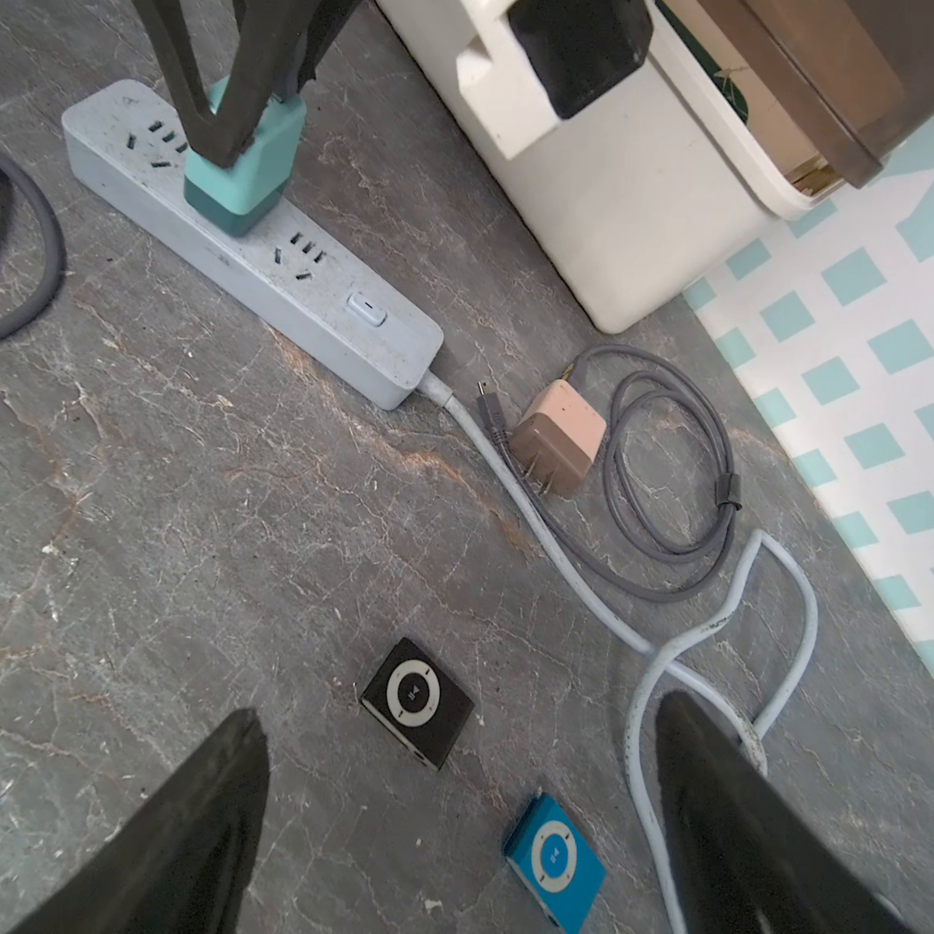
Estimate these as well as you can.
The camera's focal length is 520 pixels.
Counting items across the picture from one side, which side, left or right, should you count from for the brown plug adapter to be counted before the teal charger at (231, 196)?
right
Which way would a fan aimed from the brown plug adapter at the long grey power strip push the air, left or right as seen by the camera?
left
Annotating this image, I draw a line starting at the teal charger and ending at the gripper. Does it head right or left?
right
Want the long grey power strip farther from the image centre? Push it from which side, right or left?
right
